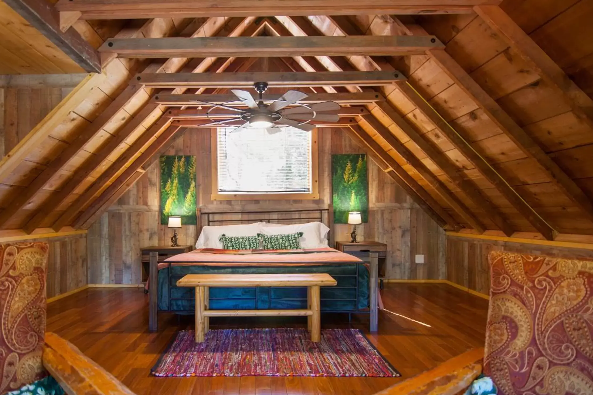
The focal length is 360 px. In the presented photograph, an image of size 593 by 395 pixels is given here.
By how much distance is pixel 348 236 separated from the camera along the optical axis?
6.31 meters

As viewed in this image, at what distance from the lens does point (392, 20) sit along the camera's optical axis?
310 centimetres

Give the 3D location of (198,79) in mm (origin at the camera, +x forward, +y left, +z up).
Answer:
(3612, 988, 1161)

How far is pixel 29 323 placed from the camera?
3.55ft

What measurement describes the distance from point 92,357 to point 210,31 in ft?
10.8

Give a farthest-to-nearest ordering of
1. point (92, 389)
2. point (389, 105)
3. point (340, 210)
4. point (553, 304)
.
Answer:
point (340, 210) → point (389, 105) → point (553, 304) → point (92, 389)

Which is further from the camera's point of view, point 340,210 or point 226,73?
point 340,210

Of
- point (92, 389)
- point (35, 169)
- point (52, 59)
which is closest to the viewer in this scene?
point (92, 389)

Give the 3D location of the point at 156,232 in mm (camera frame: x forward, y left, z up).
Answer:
(5914, 2381, -595)

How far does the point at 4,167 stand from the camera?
2741 mm

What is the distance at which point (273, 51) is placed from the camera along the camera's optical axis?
9.82 ft

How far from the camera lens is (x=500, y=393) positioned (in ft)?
3.76

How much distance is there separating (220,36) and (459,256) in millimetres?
4733

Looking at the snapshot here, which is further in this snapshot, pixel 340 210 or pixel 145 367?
pixel 340 210

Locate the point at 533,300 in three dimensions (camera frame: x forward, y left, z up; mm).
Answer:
(1184, -728, -323)

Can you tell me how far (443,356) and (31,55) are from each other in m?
3.90

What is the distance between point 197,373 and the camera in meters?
2.58

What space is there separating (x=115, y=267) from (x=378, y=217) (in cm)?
454

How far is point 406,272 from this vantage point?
6.35 meters

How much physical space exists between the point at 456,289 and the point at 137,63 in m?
5.39

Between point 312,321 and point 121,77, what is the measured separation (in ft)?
9.48

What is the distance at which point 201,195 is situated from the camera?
606 centimetres

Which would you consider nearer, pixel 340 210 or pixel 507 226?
pixel 507 226
